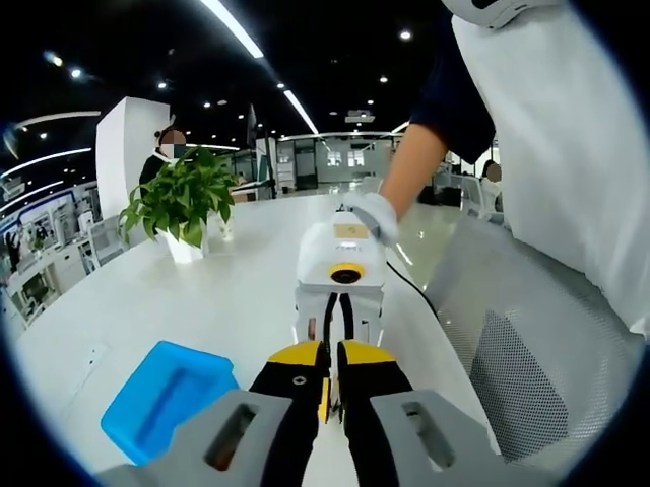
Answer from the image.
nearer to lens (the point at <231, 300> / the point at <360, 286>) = The point at <360, 286>
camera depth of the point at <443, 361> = 0.22 m
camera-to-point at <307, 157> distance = 5.39 m
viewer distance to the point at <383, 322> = 0.31 m
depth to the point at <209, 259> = 0.57 m
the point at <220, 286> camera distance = 0.43 m
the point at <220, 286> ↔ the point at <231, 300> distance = 0.07 m
